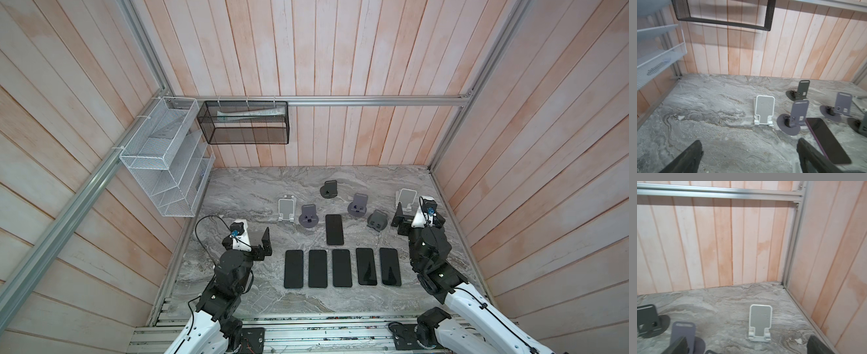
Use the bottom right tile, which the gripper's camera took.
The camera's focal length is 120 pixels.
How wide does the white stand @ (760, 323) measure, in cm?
6.8cm
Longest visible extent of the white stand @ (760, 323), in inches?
4.3in
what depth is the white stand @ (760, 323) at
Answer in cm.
37.4cm
